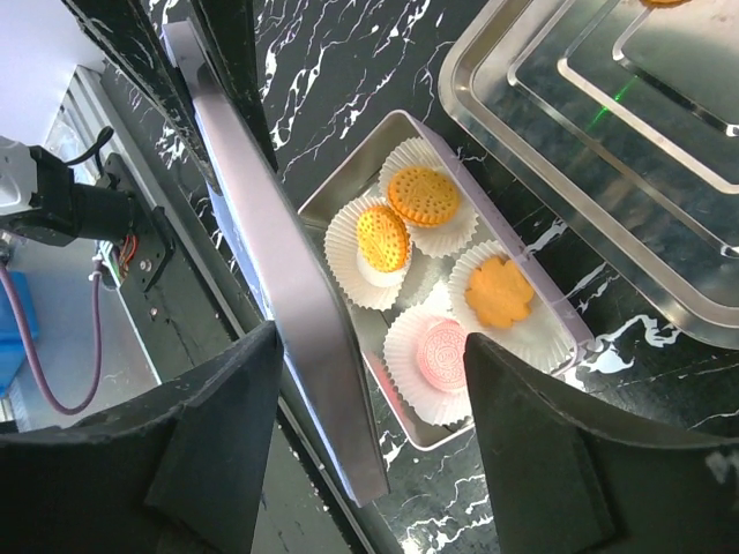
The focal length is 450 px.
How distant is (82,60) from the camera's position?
26.84 inches

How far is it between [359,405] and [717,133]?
24.9 centimetres

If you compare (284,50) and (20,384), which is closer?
(284,50)

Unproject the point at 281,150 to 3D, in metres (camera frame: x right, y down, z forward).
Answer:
(-0.087, -0.122, 0.420)

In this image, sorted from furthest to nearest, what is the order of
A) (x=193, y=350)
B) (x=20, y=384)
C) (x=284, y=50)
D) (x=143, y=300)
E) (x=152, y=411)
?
(x=20, y=384) > (x=143, y=300) > (x=193, y=350) > (x=284, y=50) > (x=152, y=411)

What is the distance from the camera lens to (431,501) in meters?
0.317

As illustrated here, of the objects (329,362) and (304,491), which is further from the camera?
(304,491)

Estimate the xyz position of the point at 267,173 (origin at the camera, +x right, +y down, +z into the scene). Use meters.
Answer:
(-0.027, -0.027, 0.113)

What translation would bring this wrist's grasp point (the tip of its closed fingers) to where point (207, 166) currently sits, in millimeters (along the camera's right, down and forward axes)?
(-55, -59, 4)

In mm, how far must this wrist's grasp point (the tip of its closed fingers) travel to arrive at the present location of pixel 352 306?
176

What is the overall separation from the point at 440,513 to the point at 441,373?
9.9 cm

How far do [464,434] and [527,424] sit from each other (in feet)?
0.771

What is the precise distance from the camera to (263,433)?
126 millimetres

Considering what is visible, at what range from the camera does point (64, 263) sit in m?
0.671

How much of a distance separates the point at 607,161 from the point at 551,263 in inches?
2.66

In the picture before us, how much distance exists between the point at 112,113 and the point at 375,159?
0.482 meters

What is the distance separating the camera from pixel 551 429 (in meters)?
0.073

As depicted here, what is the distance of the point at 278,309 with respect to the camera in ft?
0.277

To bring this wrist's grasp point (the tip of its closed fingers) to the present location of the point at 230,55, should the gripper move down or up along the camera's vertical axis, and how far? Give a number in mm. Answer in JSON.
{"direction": "up", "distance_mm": 86}

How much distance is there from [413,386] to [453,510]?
91 mm

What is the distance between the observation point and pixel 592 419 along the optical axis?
0.247ft

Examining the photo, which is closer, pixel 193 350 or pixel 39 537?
pixel 39 537

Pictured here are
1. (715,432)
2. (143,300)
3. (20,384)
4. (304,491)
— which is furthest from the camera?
(20,384)

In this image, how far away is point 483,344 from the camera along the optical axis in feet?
0.405

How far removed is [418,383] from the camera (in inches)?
12.11

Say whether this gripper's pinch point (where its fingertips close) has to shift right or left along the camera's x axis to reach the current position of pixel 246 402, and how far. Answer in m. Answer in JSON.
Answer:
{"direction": "left", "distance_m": 0.029}

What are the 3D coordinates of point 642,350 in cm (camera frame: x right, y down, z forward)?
(14.9, 3.8, 24.9)
